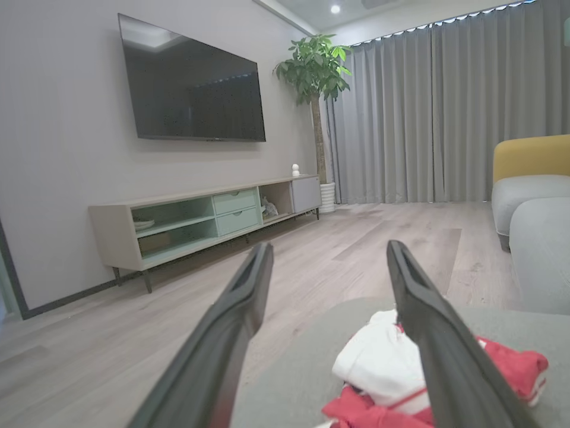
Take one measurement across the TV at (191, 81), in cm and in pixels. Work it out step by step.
Actual span ≈ 73.3 cm
Edges: (191, 139), (192, 39)
Span in pixels = √((192 − 191)² + (139 − 39)²) = 100 px
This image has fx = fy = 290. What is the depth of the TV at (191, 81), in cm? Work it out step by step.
Distance from the camera = focal length × actual span ÷ span in pixels = 290 × 73.3 ÷ 100 = 212.6 cm
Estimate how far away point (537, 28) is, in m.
2.838
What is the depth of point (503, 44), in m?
2.995
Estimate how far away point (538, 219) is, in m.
1.052
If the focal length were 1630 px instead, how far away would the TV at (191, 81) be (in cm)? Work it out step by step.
Distance from the camera = focal length × actual span ÷ span in pixels = 1630 × 73.3 ÷ 100 = 1194.8 cm
